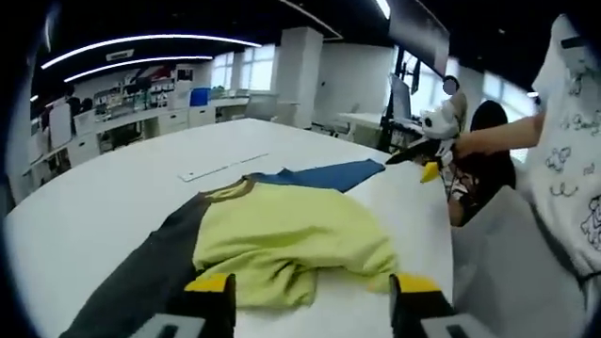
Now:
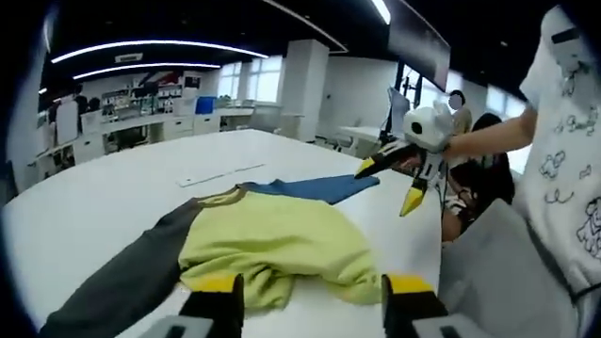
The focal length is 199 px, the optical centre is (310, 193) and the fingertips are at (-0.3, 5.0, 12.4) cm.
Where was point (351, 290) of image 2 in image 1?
[376, 280]
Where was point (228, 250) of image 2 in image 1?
[245, 247]
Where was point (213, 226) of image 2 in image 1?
[224, 222]
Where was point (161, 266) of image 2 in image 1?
[174, 270]
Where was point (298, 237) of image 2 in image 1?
[315, 228]
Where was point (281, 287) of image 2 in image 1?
[306, 282]
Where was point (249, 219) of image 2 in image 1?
[261, 212]
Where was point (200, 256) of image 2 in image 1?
[215, 255]
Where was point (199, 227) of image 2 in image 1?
[209, 224]
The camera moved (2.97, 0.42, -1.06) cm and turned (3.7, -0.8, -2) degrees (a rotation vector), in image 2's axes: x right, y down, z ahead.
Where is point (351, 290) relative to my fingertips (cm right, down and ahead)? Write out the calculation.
Same point in image 1: (376, 280)
Lens distortion: too large to triangulate
Estimated depth ≈ 22.7 cm
Right of the camera ≈ 5.3 cm
Down from the camera ≈ 12.3 cm
From the fingertips = (right, down, depth) − fingertips = (5.3, 12.3, 22.7) − (-0.3, 5.0, 12.4) = (5.6, 7.3, 10.3) cm
Between the fingers? no
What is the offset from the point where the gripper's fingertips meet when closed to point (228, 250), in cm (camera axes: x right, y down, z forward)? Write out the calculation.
Same point in image 1: (245, 247)
Lens distortion: too large to triangulate
Estimated depth ≈ 25.6 cm
Right of the camera ≈ -11.5 cm
Down from the camera ≈ 8.1 cm
From the fingertips = (right, down, depth) − fingertips = (-11.5, 8.1, 25.6) − (-0.3, 5.0, 12.4) = (-11.2, 3.1, 13.2) cm
Between the fingers? no
